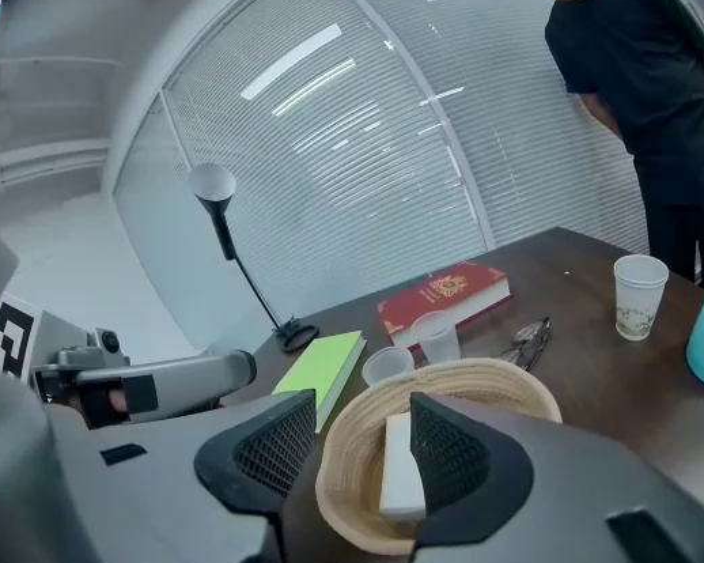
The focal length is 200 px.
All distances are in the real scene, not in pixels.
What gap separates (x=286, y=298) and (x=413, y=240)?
64.9 cm

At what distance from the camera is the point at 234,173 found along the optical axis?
2.644ft

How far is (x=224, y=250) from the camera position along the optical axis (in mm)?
636

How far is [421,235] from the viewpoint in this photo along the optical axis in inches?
28.58

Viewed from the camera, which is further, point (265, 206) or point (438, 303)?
point (265, 206)

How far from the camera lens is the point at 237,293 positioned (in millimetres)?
1065

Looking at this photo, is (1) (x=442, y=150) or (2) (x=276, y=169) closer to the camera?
(1) (x=442, y=150)

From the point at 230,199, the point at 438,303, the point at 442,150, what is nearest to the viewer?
the point at 438,303

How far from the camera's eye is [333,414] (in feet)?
1.000

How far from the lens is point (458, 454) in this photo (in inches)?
2.35

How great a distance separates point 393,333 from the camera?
36.2 centimetres

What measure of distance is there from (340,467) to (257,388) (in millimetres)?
435

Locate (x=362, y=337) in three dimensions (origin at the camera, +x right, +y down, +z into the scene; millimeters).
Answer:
(23, 130, 461)

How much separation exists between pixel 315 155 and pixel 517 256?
2.479 feet

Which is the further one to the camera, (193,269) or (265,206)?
(193,269)

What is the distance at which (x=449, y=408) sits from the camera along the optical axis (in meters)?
0.078

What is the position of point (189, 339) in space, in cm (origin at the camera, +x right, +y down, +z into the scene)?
(-135.1, 46.3, 141.7)

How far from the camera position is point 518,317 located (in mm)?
293

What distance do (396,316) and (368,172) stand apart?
54.2 centimetres

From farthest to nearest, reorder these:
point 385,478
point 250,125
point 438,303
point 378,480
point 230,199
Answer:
point 250,125
point 230,199
point 438,303
point 378,480
point 385,478

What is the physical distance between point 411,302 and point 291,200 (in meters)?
0.643

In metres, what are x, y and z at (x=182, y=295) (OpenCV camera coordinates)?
(-1.200, 0.089, 1.225)

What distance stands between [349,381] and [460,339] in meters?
0.219
